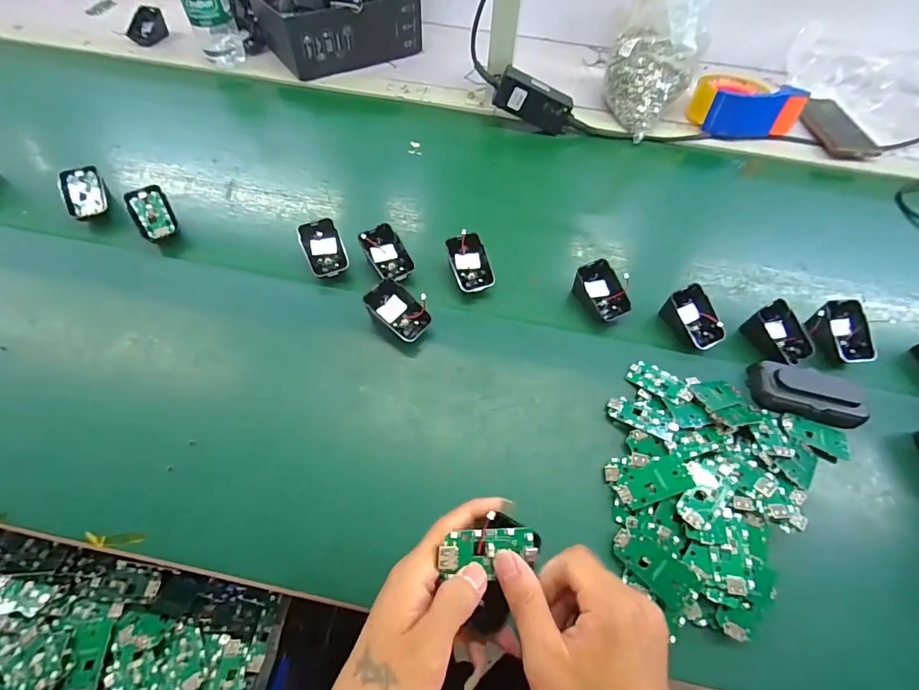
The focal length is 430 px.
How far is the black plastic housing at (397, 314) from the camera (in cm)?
45.0
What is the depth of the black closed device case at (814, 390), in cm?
43.7
